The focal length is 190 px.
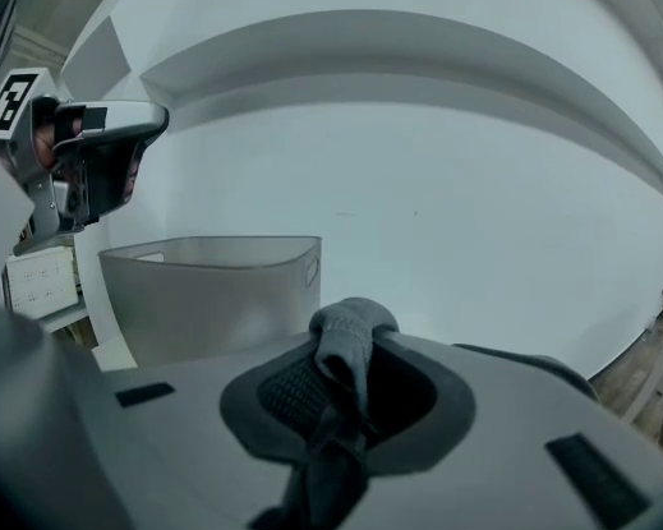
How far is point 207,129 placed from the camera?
1.411 feet

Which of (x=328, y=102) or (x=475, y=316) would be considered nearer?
(x=328, y=102)

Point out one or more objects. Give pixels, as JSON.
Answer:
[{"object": "basket", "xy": [211, 290]}]

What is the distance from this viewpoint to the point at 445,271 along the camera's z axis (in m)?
0.45

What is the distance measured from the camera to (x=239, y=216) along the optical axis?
0.48 metres

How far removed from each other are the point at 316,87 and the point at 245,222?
399mm

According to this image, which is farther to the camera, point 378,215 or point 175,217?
point 175,217

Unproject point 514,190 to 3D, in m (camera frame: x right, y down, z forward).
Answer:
(0.499, -0.189, 0.369)

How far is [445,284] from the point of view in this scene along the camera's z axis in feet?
1.51

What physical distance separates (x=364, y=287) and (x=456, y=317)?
28.1 centimetres

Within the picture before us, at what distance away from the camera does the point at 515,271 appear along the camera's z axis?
1.385ft

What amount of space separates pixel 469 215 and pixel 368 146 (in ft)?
1.02

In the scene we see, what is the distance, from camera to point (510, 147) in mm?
339

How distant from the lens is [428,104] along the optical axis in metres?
0.35

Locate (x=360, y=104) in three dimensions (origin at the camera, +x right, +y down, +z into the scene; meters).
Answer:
(0.065, -0.392, 0.372)

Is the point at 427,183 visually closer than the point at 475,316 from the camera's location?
Yes

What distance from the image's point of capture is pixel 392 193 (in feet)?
1.38

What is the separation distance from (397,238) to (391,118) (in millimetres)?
301
